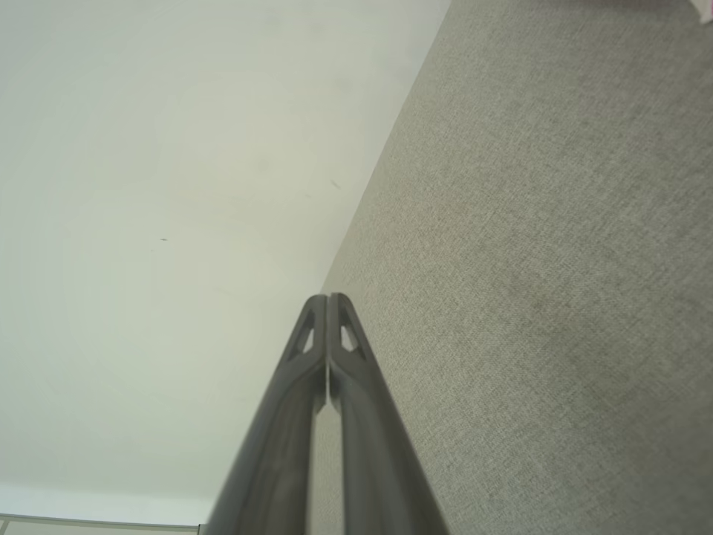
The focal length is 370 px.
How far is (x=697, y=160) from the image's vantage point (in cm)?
13.3

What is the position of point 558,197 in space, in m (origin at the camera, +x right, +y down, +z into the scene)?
(0.099, -0.034, 0.184)

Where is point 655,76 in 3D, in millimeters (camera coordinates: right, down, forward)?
(124, -80, 156)

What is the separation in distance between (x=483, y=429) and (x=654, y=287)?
99 mm

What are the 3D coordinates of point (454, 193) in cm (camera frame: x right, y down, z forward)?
(7.1, -5.4, 27.2)

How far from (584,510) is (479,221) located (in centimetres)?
15.9

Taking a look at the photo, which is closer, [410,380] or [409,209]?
[410,380]

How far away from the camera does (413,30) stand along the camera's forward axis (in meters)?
0.494

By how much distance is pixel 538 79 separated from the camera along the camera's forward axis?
224mm

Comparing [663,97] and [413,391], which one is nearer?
[663,97]

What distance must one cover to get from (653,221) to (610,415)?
0.076 metres

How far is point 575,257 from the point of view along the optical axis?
6.51 inches

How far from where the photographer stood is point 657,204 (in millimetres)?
142

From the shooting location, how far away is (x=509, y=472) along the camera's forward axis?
0.531 ft

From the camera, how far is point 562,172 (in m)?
0.186

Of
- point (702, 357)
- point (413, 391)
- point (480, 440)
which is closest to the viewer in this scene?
point (702, 357)

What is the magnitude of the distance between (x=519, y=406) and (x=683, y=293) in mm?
79

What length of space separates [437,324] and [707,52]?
0.572 ft

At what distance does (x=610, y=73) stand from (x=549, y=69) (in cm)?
4.6

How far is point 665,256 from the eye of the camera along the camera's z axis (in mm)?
134

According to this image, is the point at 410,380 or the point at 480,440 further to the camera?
the point at 410,380

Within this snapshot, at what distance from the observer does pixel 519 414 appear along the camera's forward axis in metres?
0.166

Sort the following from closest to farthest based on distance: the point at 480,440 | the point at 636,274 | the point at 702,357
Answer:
the point at 702,357, the point at 636,274, the point at 480,440
